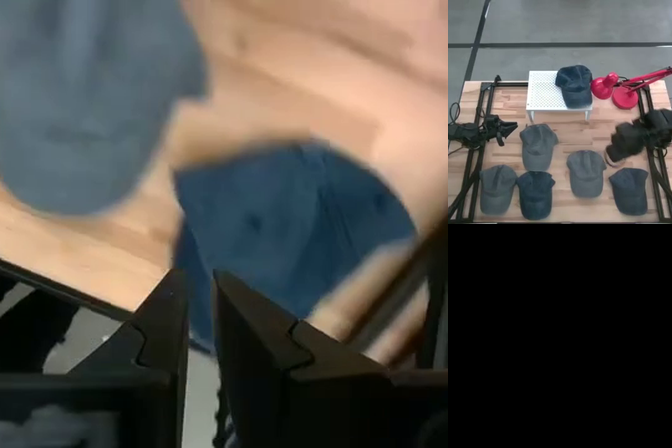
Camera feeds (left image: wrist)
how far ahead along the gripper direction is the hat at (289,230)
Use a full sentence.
The approach depth from the fingertips to the hat at (289,230) is about 9.3 in.
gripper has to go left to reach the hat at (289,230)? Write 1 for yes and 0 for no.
0
